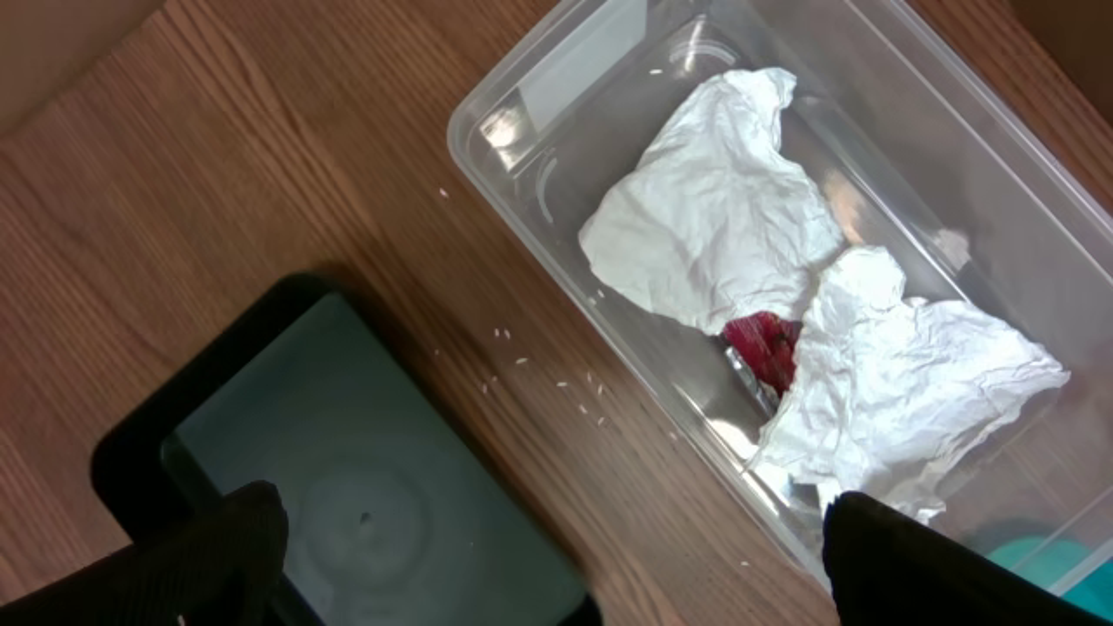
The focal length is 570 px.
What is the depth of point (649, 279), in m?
0.32
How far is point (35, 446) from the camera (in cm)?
37.0
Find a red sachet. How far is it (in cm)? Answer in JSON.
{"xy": [762, 336], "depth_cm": 30.7}
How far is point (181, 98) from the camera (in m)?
0.37
